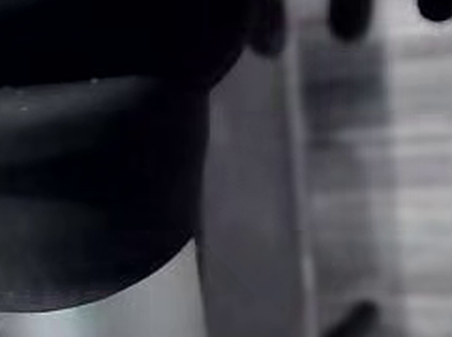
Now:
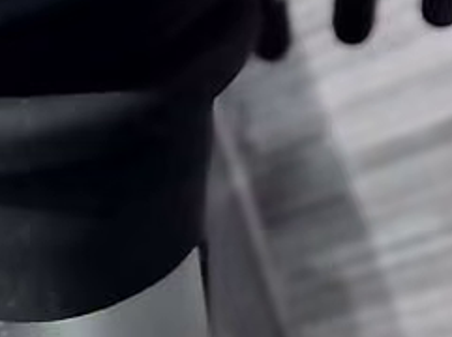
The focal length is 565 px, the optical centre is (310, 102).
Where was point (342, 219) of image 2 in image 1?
[371, 102]
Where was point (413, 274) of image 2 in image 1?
[425, 169]
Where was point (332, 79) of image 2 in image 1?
out of view
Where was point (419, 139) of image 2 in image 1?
out of view
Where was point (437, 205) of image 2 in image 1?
out of view
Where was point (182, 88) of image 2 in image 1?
on the gripper
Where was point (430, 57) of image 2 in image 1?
out of view
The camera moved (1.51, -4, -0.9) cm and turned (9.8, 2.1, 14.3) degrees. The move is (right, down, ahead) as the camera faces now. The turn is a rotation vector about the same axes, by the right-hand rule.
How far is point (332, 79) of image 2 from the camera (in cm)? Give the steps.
Same point in image 1: out of view, so can't triangulate
Depth by eye ≈ 62.4 cm
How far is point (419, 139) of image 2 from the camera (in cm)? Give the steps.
Same point in image 1: out of view, so can't triangulate
Depth by eye ≈ 58.9 cm
